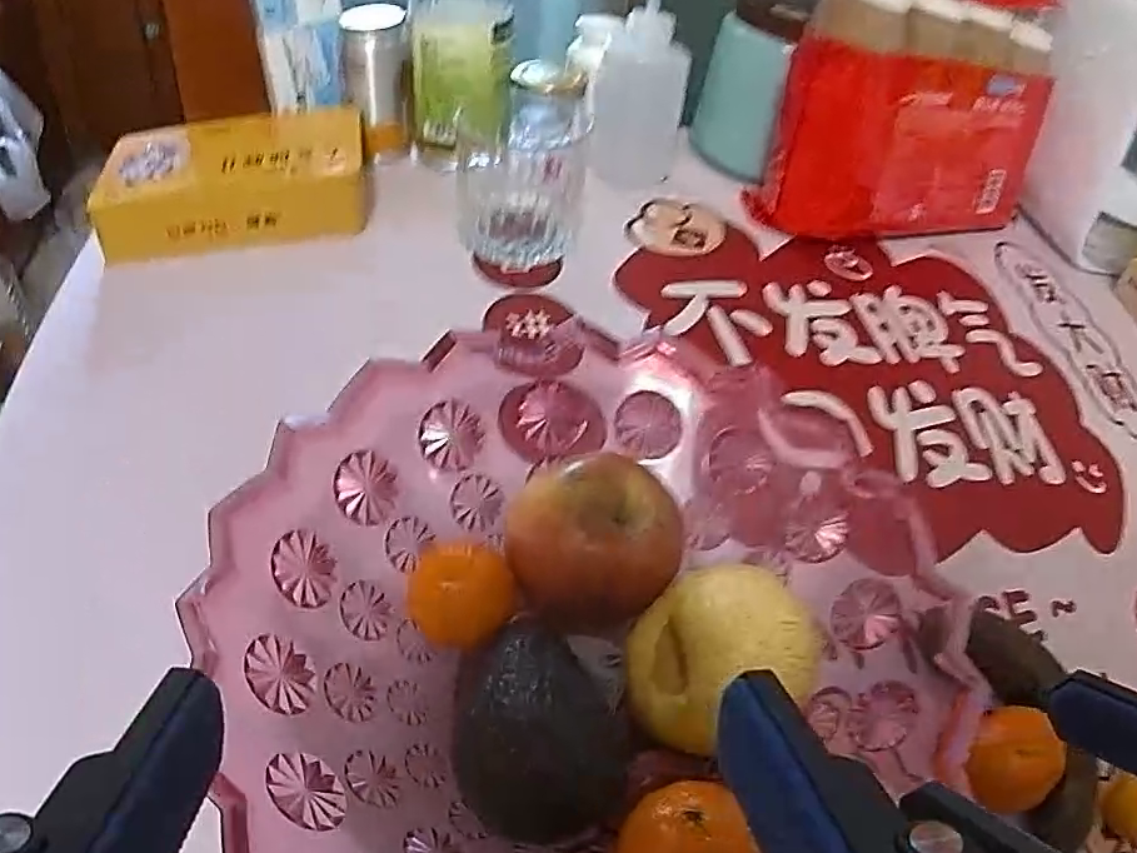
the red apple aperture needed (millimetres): 67
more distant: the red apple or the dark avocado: red apple
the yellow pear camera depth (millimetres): 231
